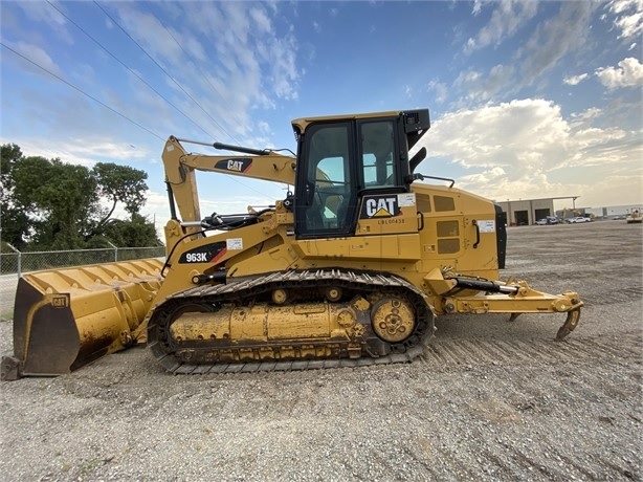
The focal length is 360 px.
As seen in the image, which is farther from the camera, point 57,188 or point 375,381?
point 57,188

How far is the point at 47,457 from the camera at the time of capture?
2.79 meters

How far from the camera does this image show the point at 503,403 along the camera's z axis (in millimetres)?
3207

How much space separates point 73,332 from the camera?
4.36 metres

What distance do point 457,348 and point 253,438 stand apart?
2.94 m

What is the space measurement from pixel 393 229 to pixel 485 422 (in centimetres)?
240

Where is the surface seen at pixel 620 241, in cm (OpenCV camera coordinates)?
(1588, 3, 1914)

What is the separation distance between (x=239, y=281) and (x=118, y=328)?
5.97 feet

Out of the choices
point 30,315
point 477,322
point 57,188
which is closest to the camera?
point 30,315

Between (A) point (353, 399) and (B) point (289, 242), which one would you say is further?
(B) point (289, 242)

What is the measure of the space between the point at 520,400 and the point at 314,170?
11.3 ft

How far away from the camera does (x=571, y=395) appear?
3.31 meters

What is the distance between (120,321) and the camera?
16.5 ft

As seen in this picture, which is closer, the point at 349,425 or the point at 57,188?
the point at 349,425

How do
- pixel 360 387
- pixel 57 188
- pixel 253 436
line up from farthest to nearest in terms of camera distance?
1. pixel 57 188
2. pixel 360 387
3. pixel 253 436

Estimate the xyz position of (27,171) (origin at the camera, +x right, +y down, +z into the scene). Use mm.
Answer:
(-26086, -6184, 32000)

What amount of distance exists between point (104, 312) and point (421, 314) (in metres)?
4.13

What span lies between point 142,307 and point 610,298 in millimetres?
8593

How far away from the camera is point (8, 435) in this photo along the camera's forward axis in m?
3.16

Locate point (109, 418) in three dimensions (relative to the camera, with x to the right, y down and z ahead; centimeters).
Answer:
(-196, 164, 333)

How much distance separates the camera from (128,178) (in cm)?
3959

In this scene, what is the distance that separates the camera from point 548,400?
3.24m

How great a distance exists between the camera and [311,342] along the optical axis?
4.31 m
